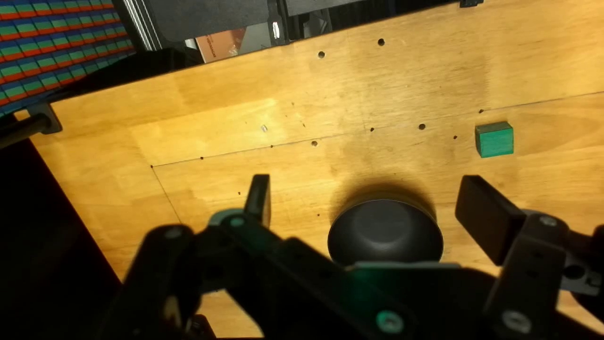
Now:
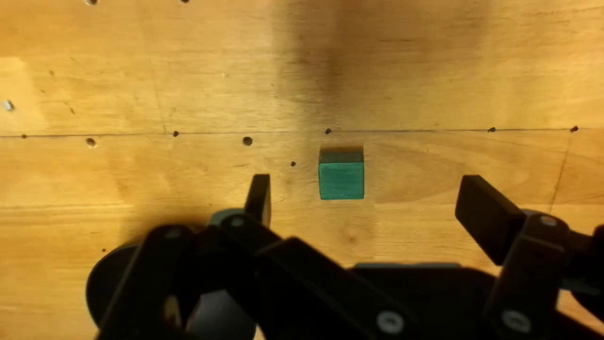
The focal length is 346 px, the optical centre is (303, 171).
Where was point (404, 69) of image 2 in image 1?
[536, 61]
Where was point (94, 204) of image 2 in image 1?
[314, 184]
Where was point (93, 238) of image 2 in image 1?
[311, 207]
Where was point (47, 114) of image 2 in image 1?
[286, 129]
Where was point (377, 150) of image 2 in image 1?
[518, 118]
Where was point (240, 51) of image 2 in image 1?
[417, 69]
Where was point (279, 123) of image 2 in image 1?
[445, 111]
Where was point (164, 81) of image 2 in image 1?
[365, 97]
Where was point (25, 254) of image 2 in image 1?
hidden
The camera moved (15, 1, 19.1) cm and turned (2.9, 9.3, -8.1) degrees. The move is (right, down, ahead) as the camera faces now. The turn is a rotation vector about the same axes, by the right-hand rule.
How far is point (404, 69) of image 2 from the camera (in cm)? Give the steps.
Same point in image 1: (536, 61)
Lens distortion: small
Without the rotation = (536, 61) rotated by (-2.9, -9.3, 8.1) degrees = (470, 115)
Shift in x = 470 − 404 = 66 px
Pixels from centre = 470 − 303 = 167 px
Depth = (focal length × move right − pixels from centre × move ahead) / shift = (346 × 15 − 167 × 19.1) / 66 = (5190 − 3189.7) / 66 = 2000.3 / 66 = 30.3 cm
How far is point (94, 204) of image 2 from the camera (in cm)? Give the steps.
Same point in image 1: (314, 184)
Lens distortion: small
Without the rotation = (314, 184) rotated by (-2.9, -9.3, 8.1) degrees = (254, 199)
Shift in x = 254 − 94 = 160 px
Pixels from centre = 254 − 303 = -49 px
Depth = (focal length × move right − pixels from centre × move ahead) / shift = (346 × 15 − (-49) × 19.1) / 160 = (5190 − (-935.9)) / 160 = 6125.9 / 160 = 38.3 cm
